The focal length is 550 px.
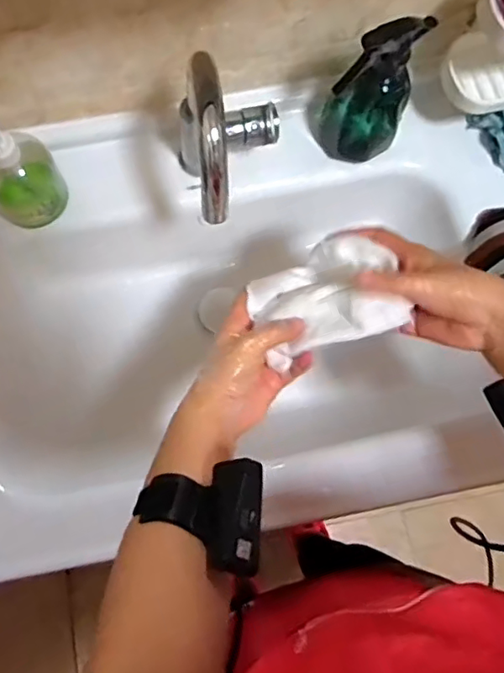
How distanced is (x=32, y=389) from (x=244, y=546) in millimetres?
338

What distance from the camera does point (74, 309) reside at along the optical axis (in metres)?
0.643

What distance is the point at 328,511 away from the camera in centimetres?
60.1

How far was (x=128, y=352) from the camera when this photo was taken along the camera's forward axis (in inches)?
26.39

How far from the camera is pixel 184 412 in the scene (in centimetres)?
46.6

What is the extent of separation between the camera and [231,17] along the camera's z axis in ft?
1.652

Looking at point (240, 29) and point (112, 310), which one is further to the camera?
point (112, 310)

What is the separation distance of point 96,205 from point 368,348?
388mm

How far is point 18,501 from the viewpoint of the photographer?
569mm

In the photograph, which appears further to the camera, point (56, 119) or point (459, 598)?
point (56, 119)

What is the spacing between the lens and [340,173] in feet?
2.121

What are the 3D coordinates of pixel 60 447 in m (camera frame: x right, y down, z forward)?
(-0.217, 0.120, 0.613)

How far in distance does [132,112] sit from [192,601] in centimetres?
48.9

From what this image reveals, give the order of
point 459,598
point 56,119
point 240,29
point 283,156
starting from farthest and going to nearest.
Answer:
point 283,156, point 56,119, point 240,29, point 459,598

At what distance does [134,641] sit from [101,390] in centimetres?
35.4

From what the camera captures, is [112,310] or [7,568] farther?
[112,310]

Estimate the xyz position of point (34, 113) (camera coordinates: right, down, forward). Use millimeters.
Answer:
(-243, -249, 564)

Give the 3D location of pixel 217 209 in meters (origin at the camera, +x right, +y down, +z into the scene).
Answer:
(-0.033, -0.110, 0.461)

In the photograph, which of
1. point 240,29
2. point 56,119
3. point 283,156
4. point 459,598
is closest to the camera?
point 459,598

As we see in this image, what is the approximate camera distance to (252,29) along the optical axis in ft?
1.726

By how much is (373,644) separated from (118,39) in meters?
0.512

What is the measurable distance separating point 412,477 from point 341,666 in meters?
0.352

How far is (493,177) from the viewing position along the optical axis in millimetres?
686
